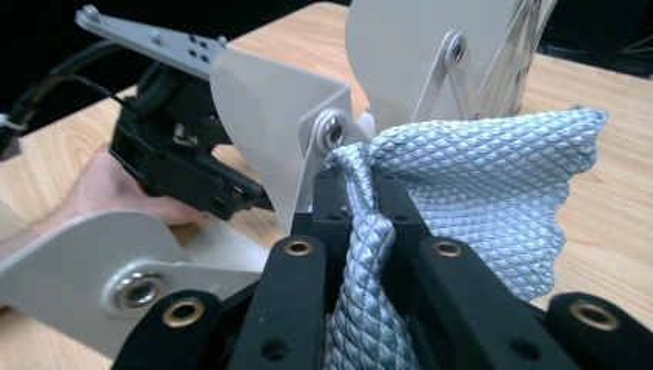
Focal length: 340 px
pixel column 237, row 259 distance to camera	24.9 cm
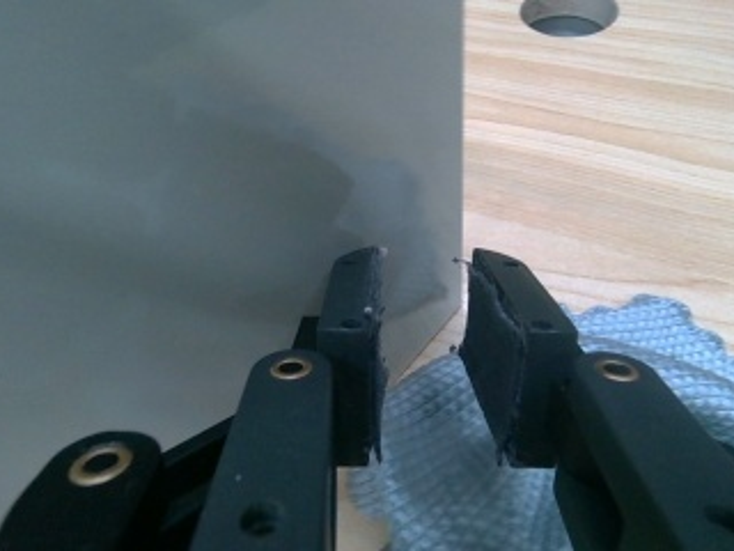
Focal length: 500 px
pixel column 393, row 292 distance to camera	13.5 cm
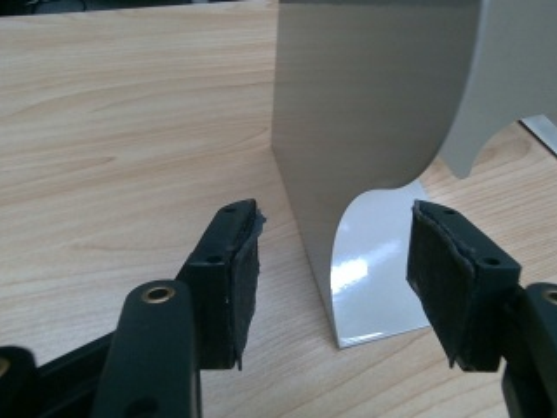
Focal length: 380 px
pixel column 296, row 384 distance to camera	16.5 cm
